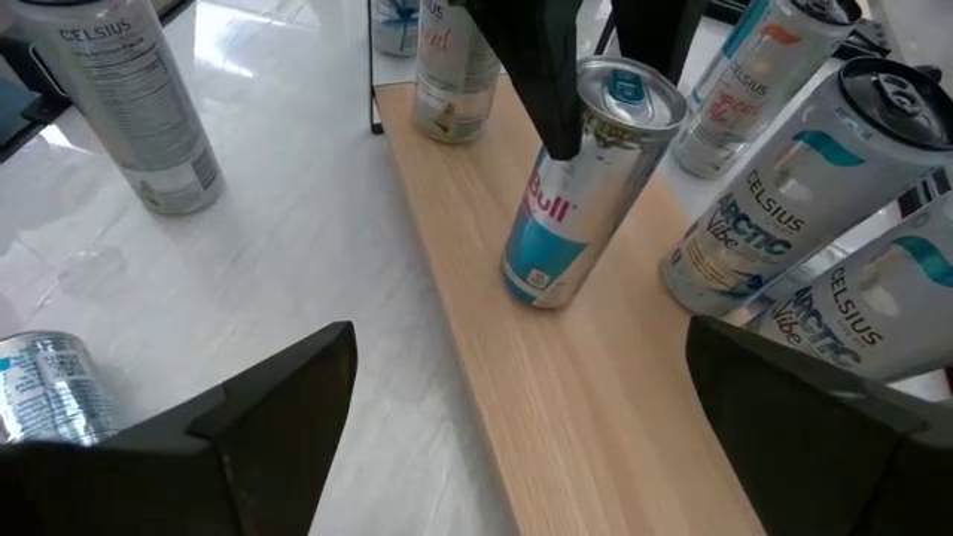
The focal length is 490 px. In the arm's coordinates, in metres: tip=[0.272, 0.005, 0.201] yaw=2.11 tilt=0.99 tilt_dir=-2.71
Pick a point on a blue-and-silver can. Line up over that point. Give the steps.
Blue-and-silver can: at (574, 186)
Spot straight below the gripper: (436, 501)
Error right in the picture: about 0.039 m
Error up in the picture: about 0.098 m
Picture right, in the arm's axes = (cos(yaw), sin(yaw)) = (cos(2.11), sin(2.11)) = (-0.513, 0.858)
Picture up, in the arm's axes = (-sin(yaw), cos(yaw)) = (-0.858, -0.513)
Move = error right * picture right + error up * picture up = 0.039 * (-0.513, 0.858) + 0.098 * (-0.858, -0.513) = (-0.104, -0.017) m
Goal = tip + move = (0.272, 0.005) + (-0.104, -0.017) = (0.168, -0.012) m
Length of the move = sqrt((-0.104)^2 + (-0.017)^2) = 0.105 m
Lined up before moving (within 0.02 m)? 0.105 >= 0.02, so no
